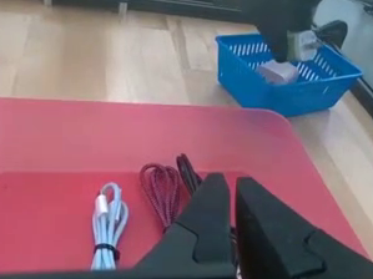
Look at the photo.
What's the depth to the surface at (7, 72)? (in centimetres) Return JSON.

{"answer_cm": 44.0}

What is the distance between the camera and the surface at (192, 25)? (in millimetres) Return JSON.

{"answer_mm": 628}

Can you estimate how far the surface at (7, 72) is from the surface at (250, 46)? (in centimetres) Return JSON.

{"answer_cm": 28.8}

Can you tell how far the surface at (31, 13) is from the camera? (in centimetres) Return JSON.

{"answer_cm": 55.7}

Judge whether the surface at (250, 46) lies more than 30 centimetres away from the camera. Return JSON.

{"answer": true}

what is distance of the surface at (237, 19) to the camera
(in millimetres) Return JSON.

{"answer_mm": 669}

